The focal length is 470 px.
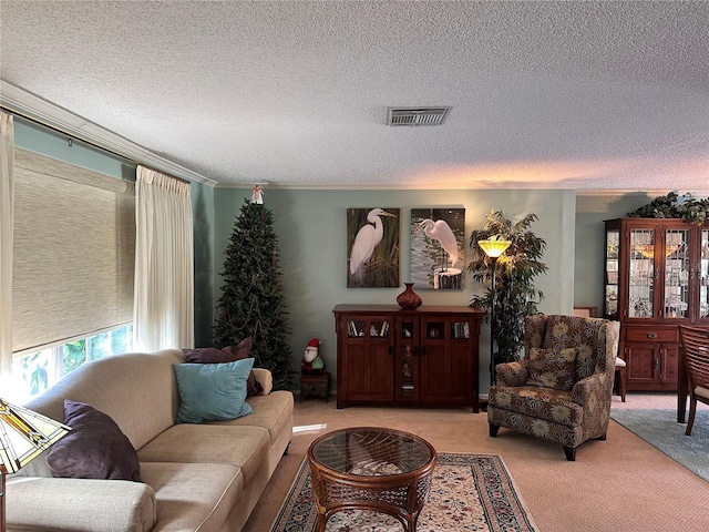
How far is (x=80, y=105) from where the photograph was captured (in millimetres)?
2594

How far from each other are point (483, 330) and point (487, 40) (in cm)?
397

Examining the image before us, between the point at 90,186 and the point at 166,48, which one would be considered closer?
the point at 166,48

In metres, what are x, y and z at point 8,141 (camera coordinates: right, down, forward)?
(-1.72, -0.62, 2.36)

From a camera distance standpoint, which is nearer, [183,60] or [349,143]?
[183,60]

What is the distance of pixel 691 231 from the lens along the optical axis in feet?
17.8

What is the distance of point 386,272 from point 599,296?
275 centimetres

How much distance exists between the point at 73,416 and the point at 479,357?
396cm

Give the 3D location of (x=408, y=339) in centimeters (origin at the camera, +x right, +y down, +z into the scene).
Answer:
(55, 75, 484)

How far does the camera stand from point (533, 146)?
3.46 metres

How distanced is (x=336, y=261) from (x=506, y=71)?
3.56m

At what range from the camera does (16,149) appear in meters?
2.51

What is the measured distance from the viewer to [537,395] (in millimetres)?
3855

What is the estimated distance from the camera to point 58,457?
1993 millimetres

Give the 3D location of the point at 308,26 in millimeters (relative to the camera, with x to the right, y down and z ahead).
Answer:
(-162, -845, 1666)

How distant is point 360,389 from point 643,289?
11.5 feet

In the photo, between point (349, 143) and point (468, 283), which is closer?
point (349, 143)

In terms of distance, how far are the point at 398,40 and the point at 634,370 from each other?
5.23 meters

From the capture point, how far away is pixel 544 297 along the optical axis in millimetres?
5312

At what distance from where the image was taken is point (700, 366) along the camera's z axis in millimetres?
4125

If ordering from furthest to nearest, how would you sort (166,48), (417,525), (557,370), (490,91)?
1. (557,370)
2. (417,525)
3. (490,91)
4. (166,48)

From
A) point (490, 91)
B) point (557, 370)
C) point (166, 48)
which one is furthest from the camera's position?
point (557, 370)

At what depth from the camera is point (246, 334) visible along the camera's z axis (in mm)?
4801
